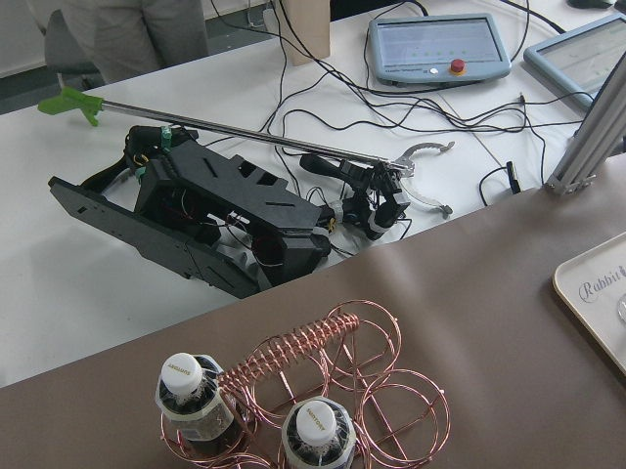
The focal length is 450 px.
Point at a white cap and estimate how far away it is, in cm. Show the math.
Location: (181, 371)
Edges: (168, 358), (194, 389)
Size in pixels = √((194 − 168)² + (389 − 358)²) = 40 px
Actual size ≈ 3.3 cm
Distance = focal length × actual size ÷ size in pixels = 450 × 3.3 ÷ 40 = 37.1 cm
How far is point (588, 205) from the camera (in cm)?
70.7
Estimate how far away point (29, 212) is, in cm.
84.3
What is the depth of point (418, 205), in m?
0.83
